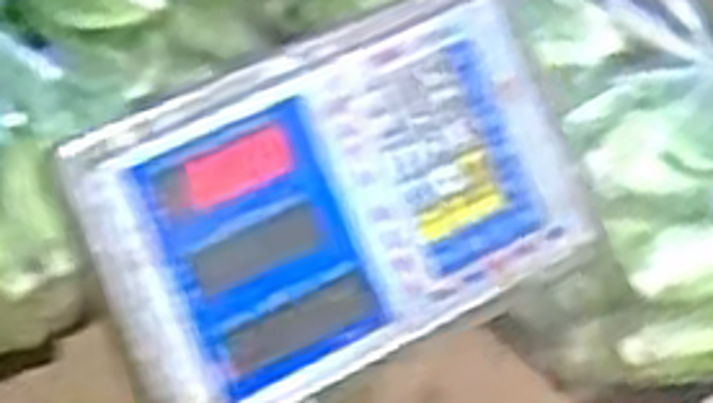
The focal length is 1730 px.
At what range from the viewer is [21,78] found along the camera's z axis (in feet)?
5.347

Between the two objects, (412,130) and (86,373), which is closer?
(412,130)

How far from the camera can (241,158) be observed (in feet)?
2.423

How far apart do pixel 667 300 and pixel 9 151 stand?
2.068ft

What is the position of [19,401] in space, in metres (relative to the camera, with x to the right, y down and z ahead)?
(-0.331, 0.197, 1.697)

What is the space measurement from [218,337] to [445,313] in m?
0.111

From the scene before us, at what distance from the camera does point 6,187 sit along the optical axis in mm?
1594

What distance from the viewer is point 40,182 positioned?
5.181 feet

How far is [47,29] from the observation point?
167.1 centimetres

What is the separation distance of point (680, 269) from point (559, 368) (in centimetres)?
16.3

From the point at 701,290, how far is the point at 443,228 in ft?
2.978

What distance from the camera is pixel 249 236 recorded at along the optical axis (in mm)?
740

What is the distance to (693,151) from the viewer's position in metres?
1.655

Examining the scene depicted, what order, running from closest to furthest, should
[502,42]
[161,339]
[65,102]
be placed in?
1. [161,339]
2. [502,42]
3. [65,102]

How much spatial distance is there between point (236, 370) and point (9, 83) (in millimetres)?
960

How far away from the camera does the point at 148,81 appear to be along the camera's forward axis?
1.722 metres

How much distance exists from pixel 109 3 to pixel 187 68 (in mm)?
122

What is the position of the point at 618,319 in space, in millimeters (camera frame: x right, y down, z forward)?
(247, 111, 1655)

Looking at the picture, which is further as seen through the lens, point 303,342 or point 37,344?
point 37,344

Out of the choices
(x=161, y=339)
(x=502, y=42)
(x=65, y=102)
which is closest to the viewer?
(x=161, y=339)

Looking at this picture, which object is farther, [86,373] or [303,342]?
[86,373]

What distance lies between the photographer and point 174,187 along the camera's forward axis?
726 millimetres

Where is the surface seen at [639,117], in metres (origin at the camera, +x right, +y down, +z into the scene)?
(0.277, -0.082, 1.704)
